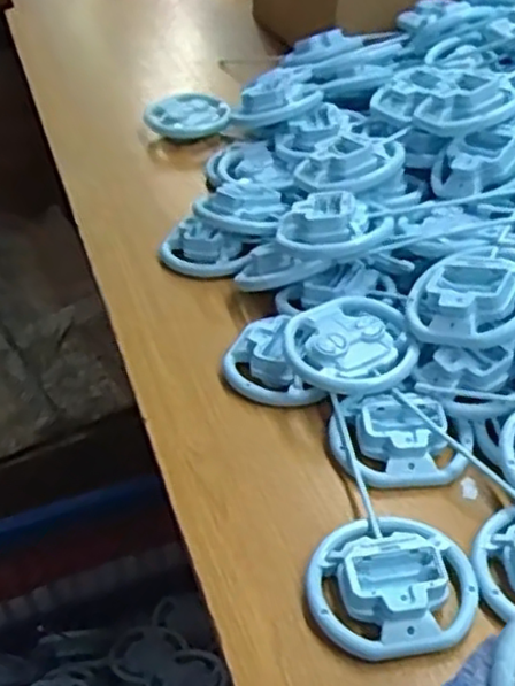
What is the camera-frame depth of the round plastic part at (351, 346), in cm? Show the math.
Edge pixels: (282, 345), (417, 345)
Physical size across the view ≈ 10.6 cm
Apparent size = 417 − 282 = 135 px
Focal length ≈ 790 px
Distance from the camera = focal length × physical size ÷ apparent size = 790 × 10.6 ÷ 135 = 62.0 cm
